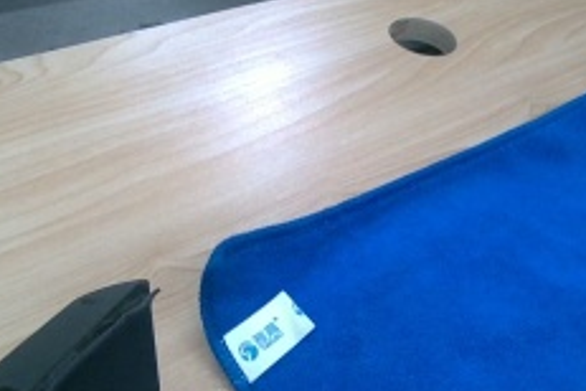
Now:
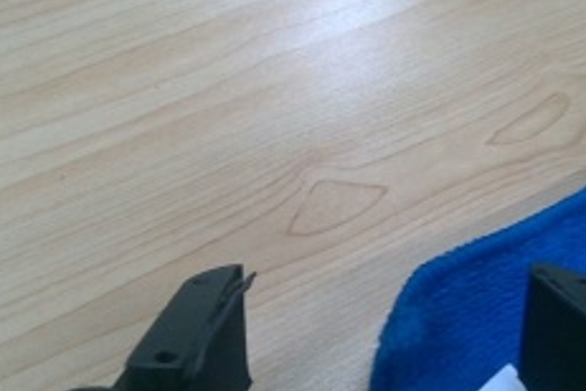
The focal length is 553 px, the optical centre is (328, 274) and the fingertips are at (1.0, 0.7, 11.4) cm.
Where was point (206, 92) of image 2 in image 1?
[91, 208]
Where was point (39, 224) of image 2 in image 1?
out of view
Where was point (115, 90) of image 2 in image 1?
[25, 206]
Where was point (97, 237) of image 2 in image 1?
[7, 307]
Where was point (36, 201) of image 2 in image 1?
out of view
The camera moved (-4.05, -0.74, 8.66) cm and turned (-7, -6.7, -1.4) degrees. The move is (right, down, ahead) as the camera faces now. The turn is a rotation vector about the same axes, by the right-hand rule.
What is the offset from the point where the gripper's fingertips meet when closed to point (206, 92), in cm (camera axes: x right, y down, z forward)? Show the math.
In image 1: (91, 208)
Lens distortion: small
Corrected for the turn = (91, 208) rotated by (7, 6.7, 1.4) degrees = (162, 137)
Shift in y = 137 − 92 = 45 px
Pixels from centre = 137 − 274 = -137 px
Depth = (focal length × move down − pixels from centre × move ahead) / shift = (553 × (-0.74) − (-137) × 8.66) / 45 = (-409.22 − (-1186.42)) / 45 = 777.2 / 45 = 17.3 cm
Right of the camera = (x − centre x) × depth / focal length = (206 − 328) × 17.3 / 553 = -3.8 cm
Down from the camera = (y − centre y) × depth / focal length = (92 − 274) × 17.3 / 553 = -5.7 cm
From the fingertips = (right, down, depth) − fingertips = (-3.8, -5.7, 17.3) − (1.0, 0.7, 11.4) = (-4.8, -6.4, 5.9) cm
Between the fingers? no
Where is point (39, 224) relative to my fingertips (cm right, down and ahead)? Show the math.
In image 1: out of view, so can't triangulate
Depth by eye ≈ 14.3 cm
Right of the camera = (x − centre x) × depth / focal length = (39 − 328) × 14.3 / 553 = -7.5 cm
Down from the camera = (y − centre y) × depth / focal length = (224 − 274) × 14.3 / 553 = -1.3 cm
From the fingertips = (right, down, depth) − fingertips = (-7.5, -1.3, 14.3) − (1.0, 0.7, 11.4) = (-8.5, -2.0, 2.9) cm
Between the fingers? no
